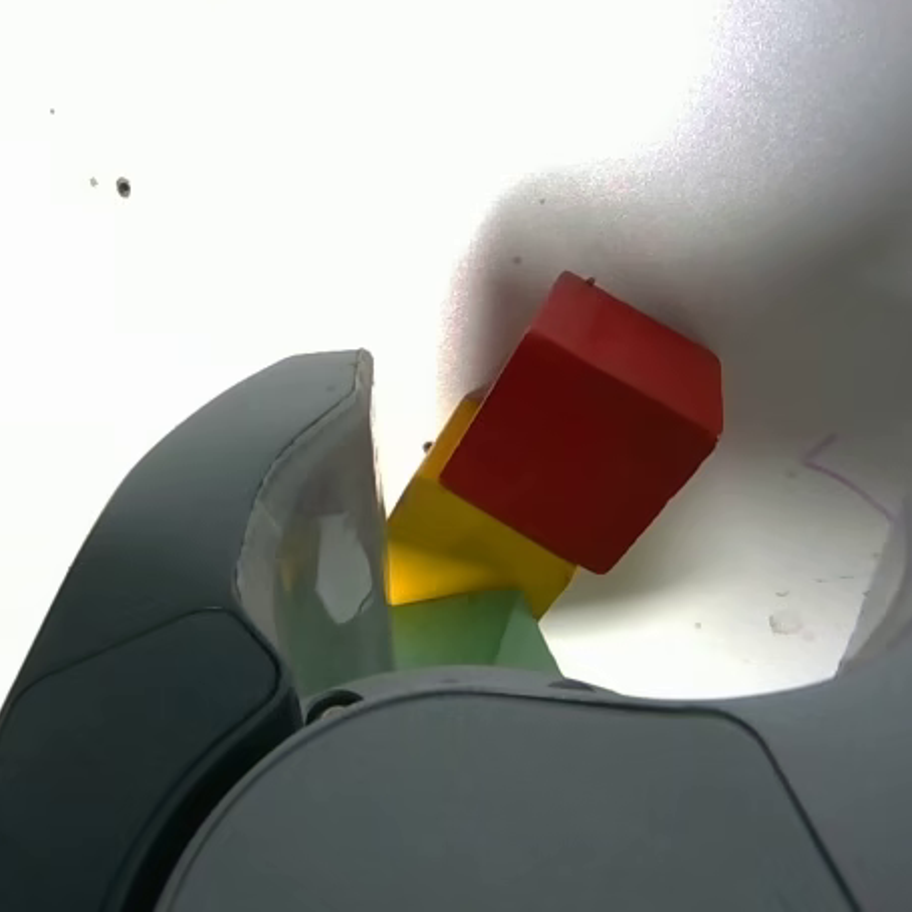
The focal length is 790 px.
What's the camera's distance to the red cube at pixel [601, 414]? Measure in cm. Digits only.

14.4

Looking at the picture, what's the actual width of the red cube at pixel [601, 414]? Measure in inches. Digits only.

1.5

